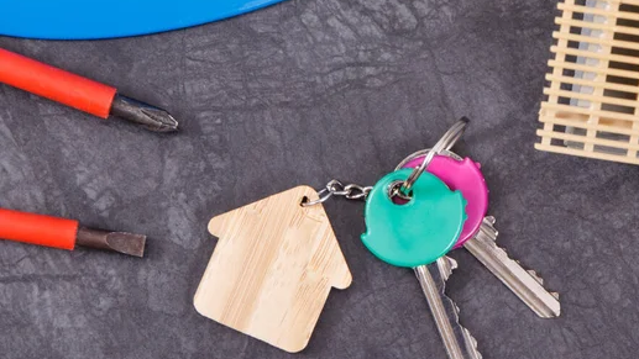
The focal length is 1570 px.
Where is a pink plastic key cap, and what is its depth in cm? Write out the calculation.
Pixel: (462, 183)
Opposite edges: (441, 156), (481, 223)
Span in pixels = sqrt((481 - 441)^2 + (223 - 156)^2) = 78 px
True span: about 2.0 cm
Depth = focal length * true span / span in pixels = 1570 * 2.0 / 78 = 40.3 cm
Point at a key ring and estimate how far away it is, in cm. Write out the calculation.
Pixel: (430, 154)
Opposite edges: (392, 196), (467, 119)
Span in pixels = sqrt((467 - 392)^2 + (196 - 119)^2) = 107 px
True span: about 2.8 cm
Depth = focal length * true span / span in pixels = 1570 * 2.8 / 107 = 41.1 cm
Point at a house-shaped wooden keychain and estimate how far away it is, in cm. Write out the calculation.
Pixel: (272, 269)
Opposite edges: (244, 332), (310, 188)
Span in pixels = sqrt((310 - 244)^2 + (332 - 188)^2) = 158 px
True span: about 4.1 cm
Depth = focal length * true span / span in pixels = 1570 * 4.1 / 158 = 40.7 cm
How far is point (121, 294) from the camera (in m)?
0.417
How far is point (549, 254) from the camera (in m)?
0.414
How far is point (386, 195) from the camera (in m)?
0.401
